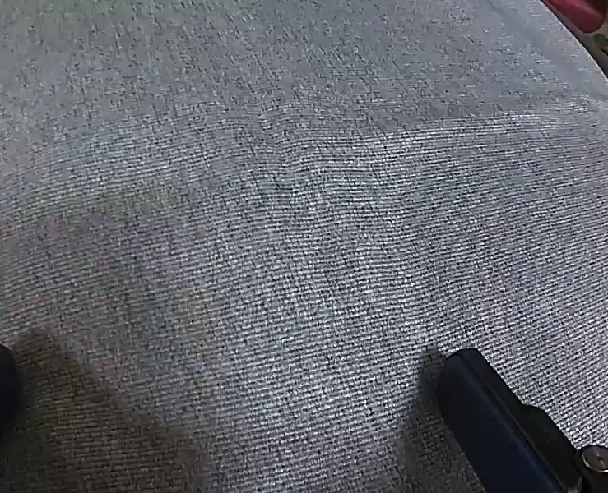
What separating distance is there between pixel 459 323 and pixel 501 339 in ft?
0.04

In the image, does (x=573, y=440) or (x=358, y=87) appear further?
(x=358, y=87)

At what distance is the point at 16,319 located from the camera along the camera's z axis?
102 mm

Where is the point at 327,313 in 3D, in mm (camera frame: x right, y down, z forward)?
(6, 16, 119)

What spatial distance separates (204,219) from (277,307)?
0.098 ft

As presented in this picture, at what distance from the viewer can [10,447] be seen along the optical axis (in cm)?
8.7

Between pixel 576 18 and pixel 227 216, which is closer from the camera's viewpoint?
pixel 227 216

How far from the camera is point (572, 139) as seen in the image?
0.596ft

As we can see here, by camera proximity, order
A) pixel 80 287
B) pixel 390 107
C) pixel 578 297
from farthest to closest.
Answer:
pixel 390 107
pixel 578 297
pixel 80 287

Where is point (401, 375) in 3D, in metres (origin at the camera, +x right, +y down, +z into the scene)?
(0.023, 0.030, 0.115)

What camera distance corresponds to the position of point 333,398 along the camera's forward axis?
0.11 m

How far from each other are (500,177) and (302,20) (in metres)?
0.10

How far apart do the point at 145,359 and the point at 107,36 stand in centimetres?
12.1

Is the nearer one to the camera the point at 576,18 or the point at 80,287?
the point at 80,287

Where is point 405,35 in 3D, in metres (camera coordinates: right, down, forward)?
(0.043, -0.084, 0.190)

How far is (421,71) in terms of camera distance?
7.07 inches

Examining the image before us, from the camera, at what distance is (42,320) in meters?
0.10

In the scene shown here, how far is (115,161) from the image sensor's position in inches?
5.17

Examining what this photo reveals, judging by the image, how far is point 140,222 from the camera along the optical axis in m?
0.12

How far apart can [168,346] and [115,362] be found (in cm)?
1.2

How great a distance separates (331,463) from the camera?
0.329 ft

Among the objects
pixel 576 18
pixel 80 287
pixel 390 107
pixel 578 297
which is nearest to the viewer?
pixel 80 287

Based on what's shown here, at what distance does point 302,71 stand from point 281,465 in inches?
4.93
